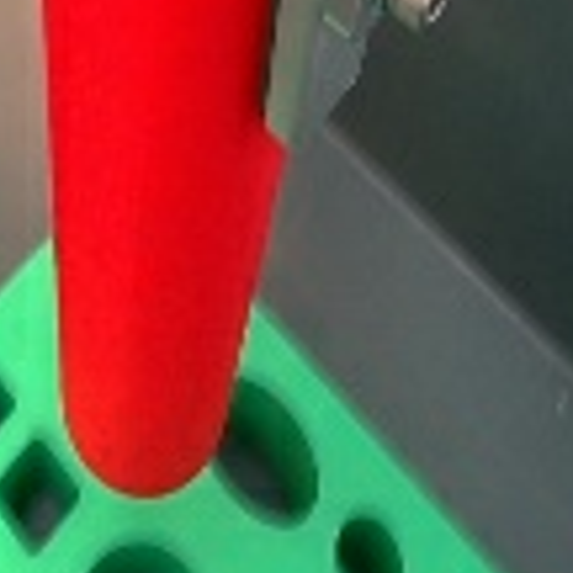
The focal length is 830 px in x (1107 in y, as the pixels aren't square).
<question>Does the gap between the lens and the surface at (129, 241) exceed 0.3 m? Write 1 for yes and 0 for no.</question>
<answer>0</answer>
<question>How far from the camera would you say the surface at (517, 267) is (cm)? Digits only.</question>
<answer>44.1</answer>
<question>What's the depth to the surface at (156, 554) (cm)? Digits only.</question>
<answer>32.9</answer>
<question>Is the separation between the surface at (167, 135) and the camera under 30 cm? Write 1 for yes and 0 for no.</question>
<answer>1</answer>
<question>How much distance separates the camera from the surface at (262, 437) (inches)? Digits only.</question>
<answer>15.2</answer>
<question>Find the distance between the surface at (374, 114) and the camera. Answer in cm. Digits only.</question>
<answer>44.8</answer>
